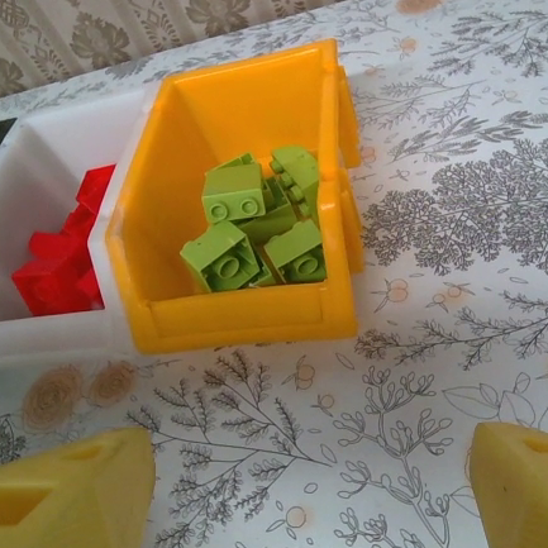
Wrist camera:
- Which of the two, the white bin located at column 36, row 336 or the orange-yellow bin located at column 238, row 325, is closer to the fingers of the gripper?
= orange-yellow bin
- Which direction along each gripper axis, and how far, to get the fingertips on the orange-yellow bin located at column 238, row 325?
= left by 3.4 cm, down by 6.3 cm, forward by 14.1 cm
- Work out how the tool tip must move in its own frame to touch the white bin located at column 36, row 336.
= left by 15.3 cm, down by 8.5 cm, forward by 16.5 cm
